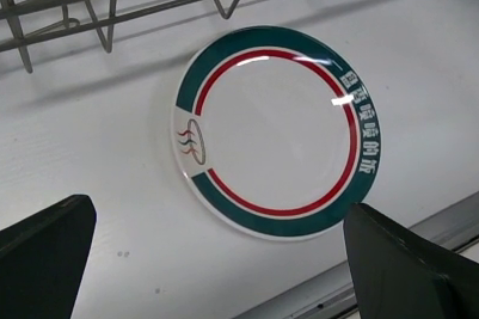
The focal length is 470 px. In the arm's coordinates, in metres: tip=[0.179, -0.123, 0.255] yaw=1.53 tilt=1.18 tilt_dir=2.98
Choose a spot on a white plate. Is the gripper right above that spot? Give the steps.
White plate: pixel (276, 140)
Going straight down, the gripper lands at: (142, 259)
Offset right in the picture ≈ 0.114 m
Offset up in the picture ≈ 0.110 m
Picture right, in the arm's axes = (cos(yaw), sin(yaw)) = (cos(1.53), sin(1.53)) = (0.041, 0.999)
Picture up, in the arm's axes = (-sin(yaw), cos(yaw)) = (-0.999, 0.041)
Move = offset right × picture right + offset up × picture up = 0.114 × (0.041, 0.999) + 0.110 × (-0.999, 0.041) = (-0.105, 0.118) m
Target = tip + move = (0.179, -0.123) + (-0.105, 0.118) = (0.074, -0.005) m
Distance to move = √((-0.105)² + 0.118²) = 0.158 m
Lined up (within 0.02 m)? 0.158 ≥ 0.02, so no
